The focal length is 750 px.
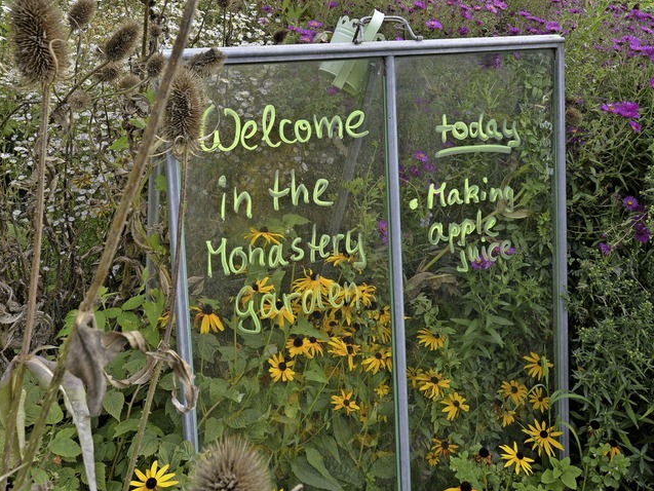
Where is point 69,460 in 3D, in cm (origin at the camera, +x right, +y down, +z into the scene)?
(-61, 51, 179)

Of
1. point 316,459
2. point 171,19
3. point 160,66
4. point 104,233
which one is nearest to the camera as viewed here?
point 160,66

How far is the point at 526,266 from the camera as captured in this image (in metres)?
2.20

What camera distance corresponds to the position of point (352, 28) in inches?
77.7

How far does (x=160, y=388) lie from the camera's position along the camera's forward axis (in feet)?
6.68

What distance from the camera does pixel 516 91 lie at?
6.96ft

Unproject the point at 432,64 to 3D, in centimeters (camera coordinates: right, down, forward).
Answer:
(28, -47, 197)

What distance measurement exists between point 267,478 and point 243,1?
2588 millimetres

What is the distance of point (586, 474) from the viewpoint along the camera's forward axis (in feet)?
6.70

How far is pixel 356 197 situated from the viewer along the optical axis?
1.95 m

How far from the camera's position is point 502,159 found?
6.99 feet

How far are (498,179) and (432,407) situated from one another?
0.67m

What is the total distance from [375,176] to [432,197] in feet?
0.61

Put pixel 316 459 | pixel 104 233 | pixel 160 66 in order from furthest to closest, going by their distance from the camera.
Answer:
pixel 104 233
pixel 316 459
pixel 160 66

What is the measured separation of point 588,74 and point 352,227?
3.51 ft

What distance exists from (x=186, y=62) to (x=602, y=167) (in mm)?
1354

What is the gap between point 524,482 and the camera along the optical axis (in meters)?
2.10

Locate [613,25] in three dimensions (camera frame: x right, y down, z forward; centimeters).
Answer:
(107, -82, 282)

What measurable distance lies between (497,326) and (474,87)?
0.67 metres

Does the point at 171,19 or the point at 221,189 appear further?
the point at 171,19

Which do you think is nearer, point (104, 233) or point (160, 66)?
point (160, 66)

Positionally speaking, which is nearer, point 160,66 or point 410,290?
point 160,66

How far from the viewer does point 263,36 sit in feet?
9.69
